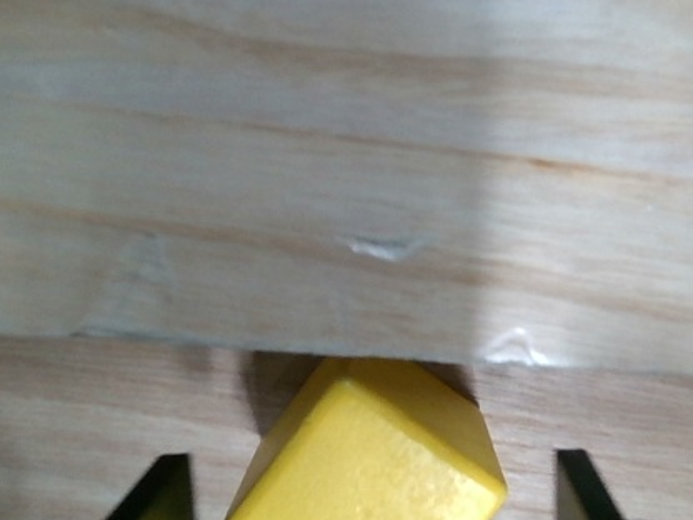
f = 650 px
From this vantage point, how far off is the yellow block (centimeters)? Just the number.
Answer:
15.2
